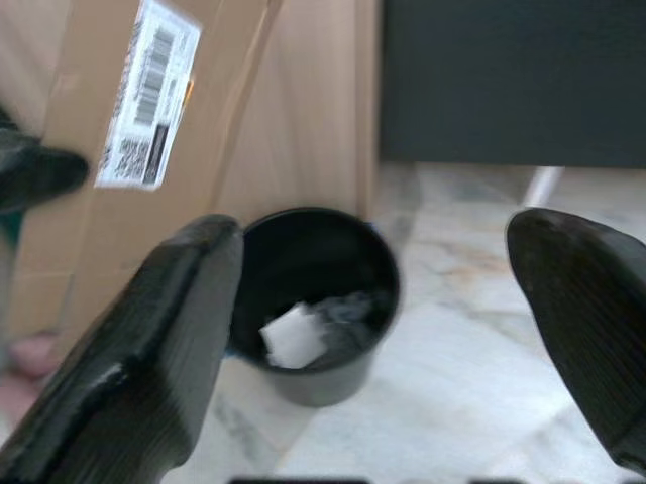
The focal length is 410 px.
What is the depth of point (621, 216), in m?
0.929
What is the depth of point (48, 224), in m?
0.214
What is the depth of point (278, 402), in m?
0.757
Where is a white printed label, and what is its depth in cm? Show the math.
Position in the image: (155, 76)
Endpoints: (119, 91), (181, 107)
Span in pixels = √((181 - 119)² + (107 - 91)²) = 64 px
True span ≈ 3.3 cm
Depth = focal length × true span / span in pixels = 410 × 3.3 / 64 = 21.1 cm
